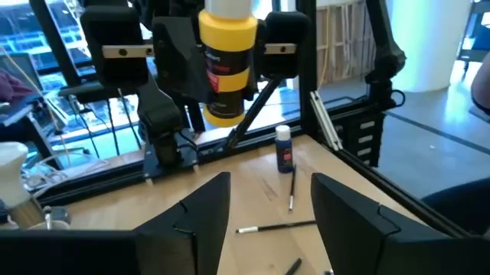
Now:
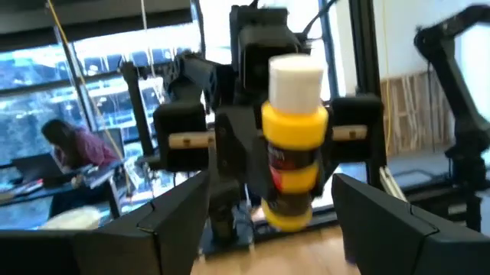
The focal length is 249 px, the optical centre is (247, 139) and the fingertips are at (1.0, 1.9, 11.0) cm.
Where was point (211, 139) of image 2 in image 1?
[149, 49]
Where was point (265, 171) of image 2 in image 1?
[204, 77]
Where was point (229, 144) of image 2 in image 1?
[168, 54]
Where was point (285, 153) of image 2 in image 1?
[221, 57]
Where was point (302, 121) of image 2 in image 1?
[235, 26]
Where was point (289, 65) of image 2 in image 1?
out of view
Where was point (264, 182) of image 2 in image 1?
[203, 87]
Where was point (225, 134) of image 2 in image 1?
[163, 46]
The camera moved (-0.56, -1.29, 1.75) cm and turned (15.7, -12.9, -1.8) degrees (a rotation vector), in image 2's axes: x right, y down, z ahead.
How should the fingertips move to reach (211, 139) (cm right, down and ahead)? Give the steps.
Same point in image 1: (149, 49)
Lens distortion: small, but the shift is too small to rely on once the turn is undone
Depth ≈ 20.7 cm
Right of the camera = (x - centre x) * depth / focal length = (211 - 247) * 20.7 / 249 = -3.0 cm
Down from the camera = (y - centre y) * depth / focal length = (139 - 139) * 20.7 / 249 = 0.0 cm
Offset = (right, down, depth) - fingertips = (-3.0, 0.0, 20.7) - (1.0, 1.9, 11.0) = (-4.0, -1.9, 9.7) cm
Between the fingers? no
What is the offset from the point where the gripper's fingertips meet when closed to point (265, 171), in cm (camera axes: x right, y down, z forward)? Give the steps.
Same point in image 1: (204, 77)
Lens distortion: small
Corrected for the turn = (204, 77) rotated by (-15.7, 12.9, 1.8) degrees = (262, 147)
Parallax in y = 147 - 171 = -24 px
Pixels from centre = 147 - 139 = 8 px
Depth = (focal length * move down - pixels from centre * move ahead) / parallax = (249 * (-1.29) - 8 * 1.75) / (-24) = (-321.21 - 14) / (-24) = -335.21 / (-24) = 14.0 cm
Right of the camera = (x - centre x) * depth / focal length = (265 - 247) * 14.0 / 249 = 1.0 cm
Down from the camera = (y - centre y) * depth / focal length = (171 - 139) * 14.0 / 249 = 1.8 cm
Offset = (right, down, depth) - fingertips = (1.0, 1.8, 14.0) - (1.0, 1.9, 11.0) = (0.0, -0.1, 3.0) cm
Between the fingers? no
